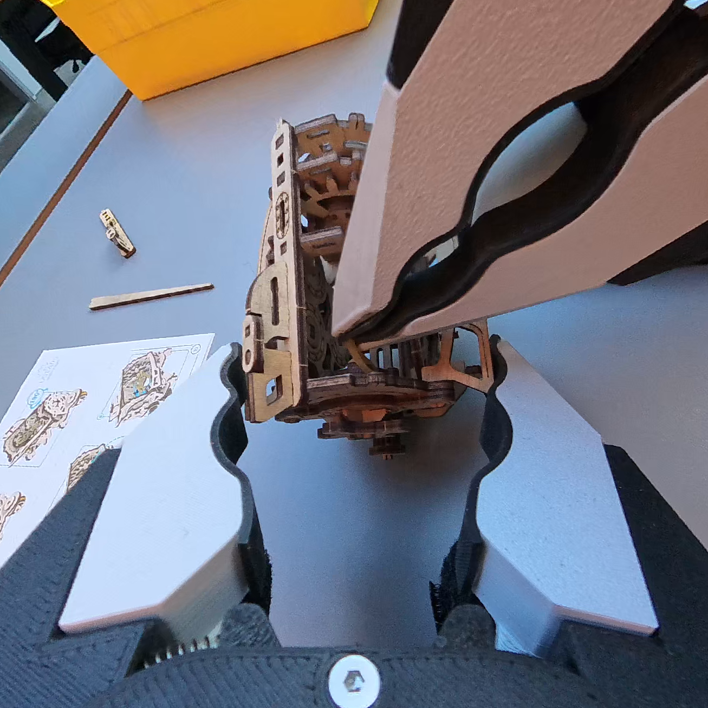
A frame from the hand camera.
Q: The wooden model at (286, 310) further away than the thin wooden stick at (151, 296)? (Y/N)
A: N
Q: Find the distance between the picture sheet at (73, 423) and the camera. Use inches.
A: Approximately 9.7 in.
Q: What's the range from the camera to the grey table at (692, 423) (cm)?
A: It's roughly 13.3 cm from the lens.
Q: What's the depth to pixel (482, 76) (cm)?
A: Its depth is about 6.9 cm.
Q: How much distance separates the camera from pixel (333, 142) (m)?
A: Roughly 0.138 m from the viewpoint.
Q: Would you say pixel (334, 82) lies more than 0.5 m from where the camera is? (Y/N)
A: N
